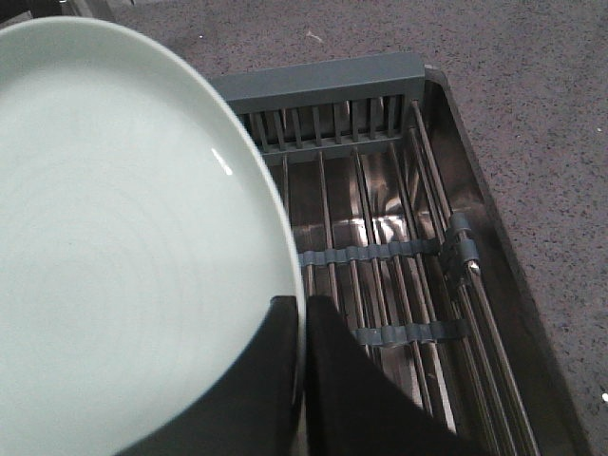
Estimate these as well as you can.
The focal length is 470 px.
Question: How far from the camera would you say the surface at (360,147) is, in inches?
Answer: 15.9 in from the camera.

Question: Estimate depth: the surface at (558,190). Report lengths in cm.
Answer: Its depth is about 30.9 cm.

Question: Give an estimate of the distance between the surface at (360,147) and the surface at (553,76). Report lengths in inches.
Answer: About 6.1 in apart.

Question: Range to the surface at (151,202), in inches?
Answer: The depth is 6.2 in.

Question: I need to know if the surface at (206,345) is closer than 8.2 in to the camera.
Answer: Yes.

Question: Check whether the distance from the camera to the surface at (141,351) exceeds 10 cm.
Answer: Yes.

